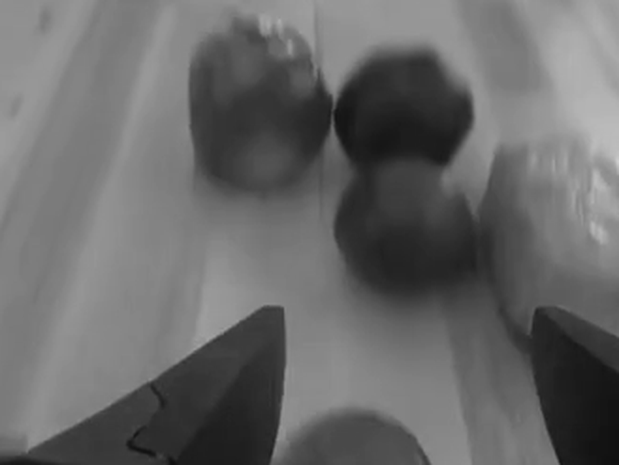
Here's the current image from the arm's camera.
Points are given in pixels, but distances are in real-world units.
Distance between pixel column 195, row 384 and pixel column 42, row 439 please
~5.2 in.
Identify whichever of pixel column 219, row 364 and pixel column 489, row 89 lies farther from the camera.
Pixel column 489, row 89.
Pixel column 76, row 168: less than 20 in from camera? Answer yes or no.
Yes.
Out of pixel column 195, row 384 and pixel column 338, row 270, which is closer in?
Pixel column 195, row 384.
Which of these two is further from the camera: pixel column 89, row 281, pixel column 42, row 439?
Pixel column 89, row 281.
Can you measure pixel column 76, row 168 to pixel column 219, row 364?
~8.0 in.
